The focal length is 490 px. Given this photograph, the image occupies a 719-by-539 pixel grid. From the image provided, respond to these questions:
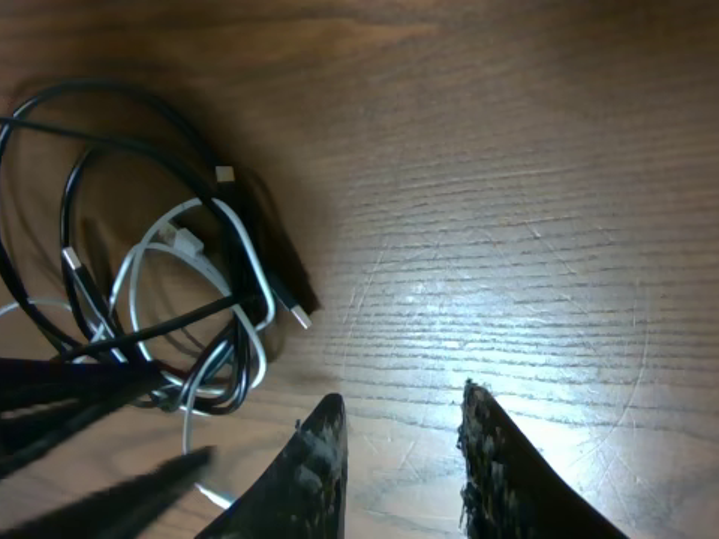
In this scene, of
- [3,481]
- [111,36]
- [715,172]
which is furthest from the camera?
[3,481]

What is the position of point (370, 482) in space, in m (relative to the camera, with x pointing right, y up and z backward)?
(0.006, -0.112, -0.255)

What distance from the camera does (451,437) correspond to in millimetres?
228

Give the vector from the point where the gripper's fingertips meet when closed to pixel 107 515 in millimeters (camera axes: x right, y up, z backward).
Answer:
(-89, -46, -69)

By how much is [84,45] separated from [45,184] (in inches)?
3.25

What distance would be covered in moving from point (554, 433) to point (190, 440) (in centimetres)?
20.9

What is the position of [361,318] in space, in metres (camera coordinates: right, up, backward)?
(0.001, -0.023, -0.227)

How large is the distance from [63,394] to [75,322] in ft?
0.400

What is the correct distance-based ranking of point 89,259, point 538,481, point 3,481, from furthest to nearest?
point 3,481, point 89,259, point 538,481

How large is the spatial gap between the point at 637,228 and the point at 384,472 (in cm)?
16.8

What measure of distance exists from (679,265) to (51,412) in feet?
0.805

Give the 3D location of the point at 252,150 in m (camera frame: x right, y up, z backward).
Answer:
(-0.048, 0.053, -0.221)

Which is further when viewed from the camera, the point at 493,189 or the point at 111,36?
the point at 111,36

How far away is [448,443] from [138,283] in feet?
0.606

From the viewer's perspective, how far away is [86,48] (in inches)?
9.39

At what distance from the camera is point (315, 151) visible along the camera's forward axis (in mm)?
210

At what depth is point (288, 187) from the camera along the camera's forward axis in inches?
8.67

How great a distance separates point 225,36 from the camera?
0.688 feet

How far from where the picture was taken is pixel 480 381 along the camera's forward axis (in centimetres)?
21.3

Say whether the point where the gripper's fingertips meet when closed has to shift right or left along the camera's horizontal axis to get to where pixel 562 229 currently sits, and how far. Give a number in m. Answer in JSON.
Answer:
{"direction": "right", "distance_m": 0.071}

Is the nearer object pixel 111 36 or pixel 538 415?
pixel 538 415

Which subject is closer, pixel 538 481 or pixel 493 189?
pixel 538 481

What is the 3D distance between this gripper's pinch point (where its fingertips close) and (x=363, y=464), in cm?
17.2

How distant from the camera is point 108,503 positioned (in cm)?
16.9

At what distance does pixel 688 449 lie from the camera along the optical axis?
187mm

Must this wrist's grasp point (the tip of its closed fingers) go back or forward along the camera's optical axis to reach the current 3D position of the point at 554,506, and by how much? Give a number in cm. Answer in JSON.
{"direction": "back", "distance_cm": 3.8}

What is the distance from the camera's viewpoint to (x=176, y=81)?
22.6 centimetres
